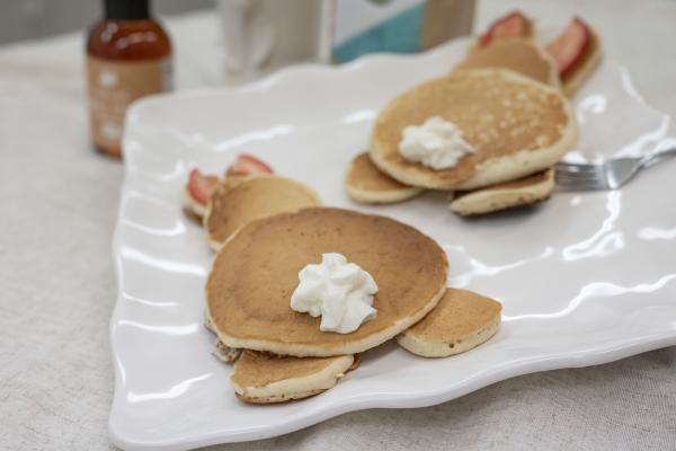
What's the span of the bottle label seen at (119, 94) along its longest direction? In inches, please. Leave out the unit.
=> 2.4
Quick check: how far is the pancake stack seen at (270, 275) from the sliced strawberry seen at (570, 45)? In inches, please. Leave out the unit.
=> 10.8
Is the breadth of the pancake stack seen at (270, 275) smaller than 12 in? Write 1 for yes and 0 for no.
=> 1
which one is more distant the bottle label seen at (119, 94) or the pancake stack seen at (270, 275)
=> bottle label
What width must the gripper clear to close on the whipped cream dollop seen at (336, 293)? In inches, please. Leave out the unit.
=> 1.4
